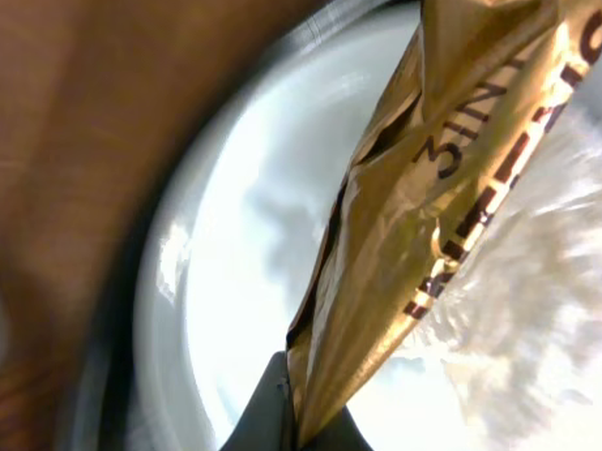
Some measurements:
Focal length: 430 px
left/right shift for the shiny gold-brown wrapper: 2.9 centimetres right.
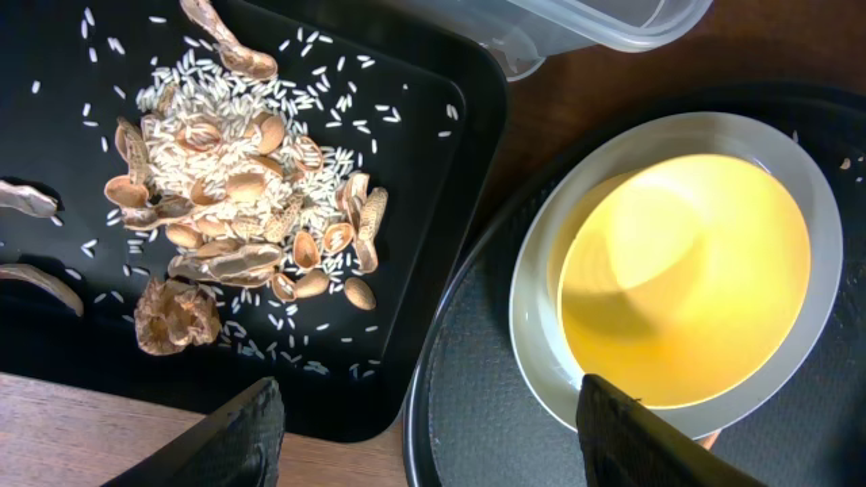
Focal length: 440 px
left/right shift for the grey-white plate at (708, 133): 13.9 centimetres right.
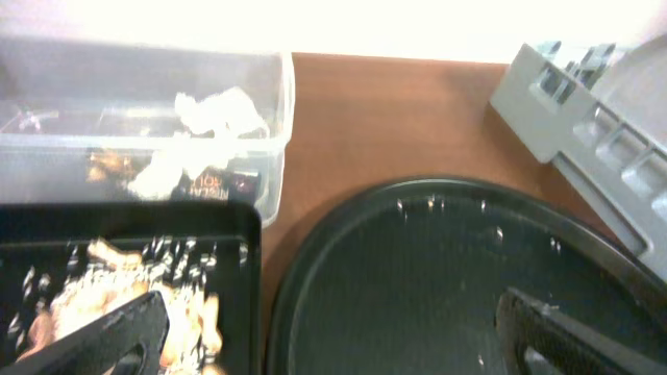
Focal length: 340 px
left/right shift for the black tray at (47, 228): 23.3 centimetres left.
